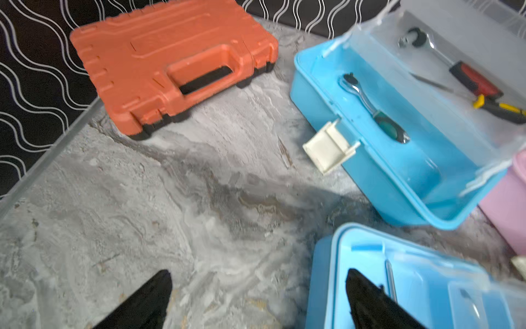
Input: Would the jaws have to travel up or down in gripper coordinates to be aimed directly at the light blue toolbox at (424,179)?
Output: down
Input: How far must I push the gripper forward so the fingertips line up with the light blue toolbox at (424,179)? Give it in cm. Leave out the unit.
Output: 17.4
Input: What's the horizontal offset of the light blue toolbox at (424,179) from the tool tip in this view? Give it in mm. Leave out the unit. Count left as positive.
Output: -254
